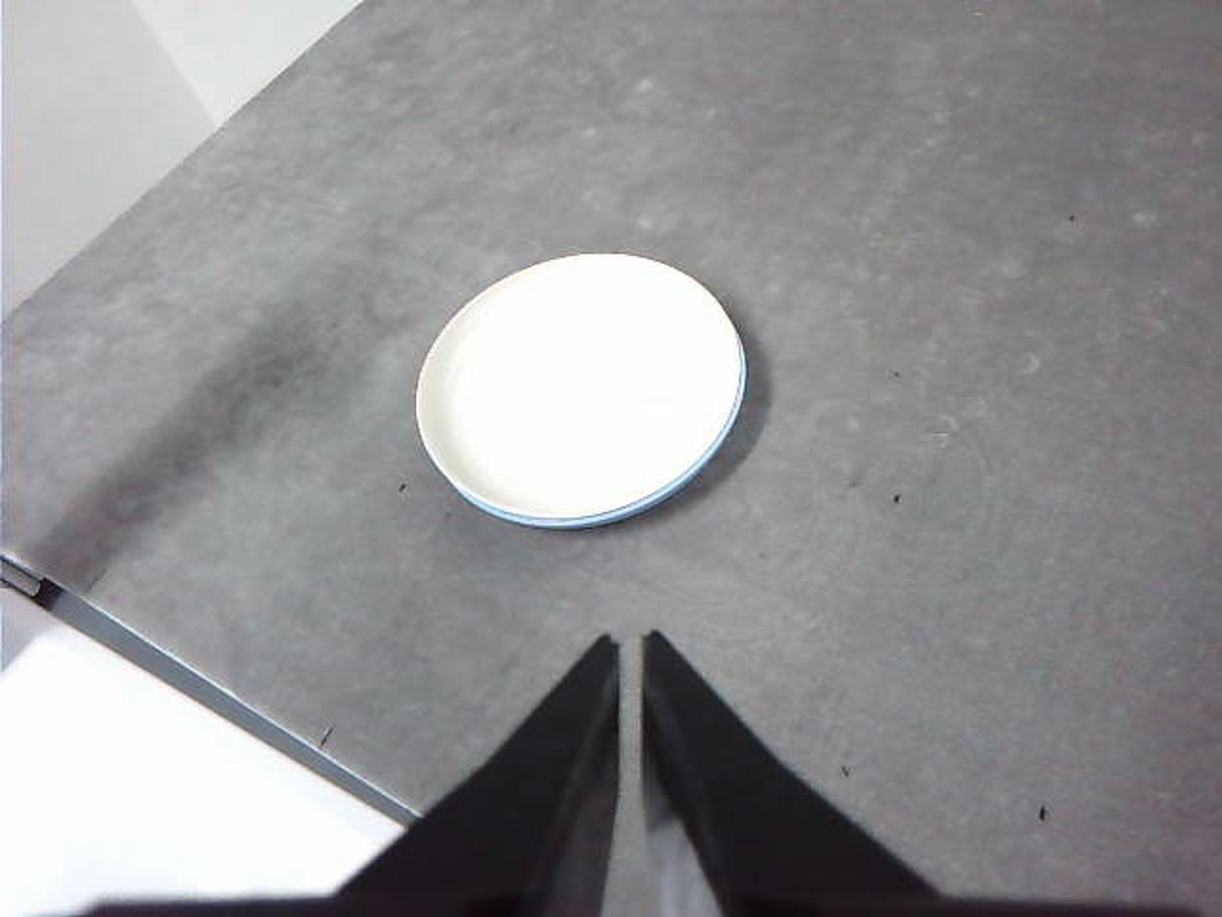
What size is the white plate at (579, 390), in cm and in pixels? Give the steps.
Physical size ≈ 19.8 cm
Edge pixels: (435, 463), (727, 317)
Size in pixels = √((727 − 435)² + (463 − 317)²) = 326 px
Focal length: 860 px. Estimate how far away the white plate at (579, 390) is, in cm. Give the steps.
Distance = focal length × physical size / size in pixels = 860 × 19.8 / 326 = 52.2 cm
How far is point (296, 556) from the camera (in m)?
0.533
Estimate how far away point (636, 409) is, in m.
0.522
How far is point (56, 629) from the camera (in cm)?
54.2
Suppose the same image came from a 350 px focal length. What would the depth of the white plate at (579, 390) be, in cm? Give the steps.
Distance = focal length × physical size / size in pixels = 350 × 19.8 / 326 = 21.3 cm
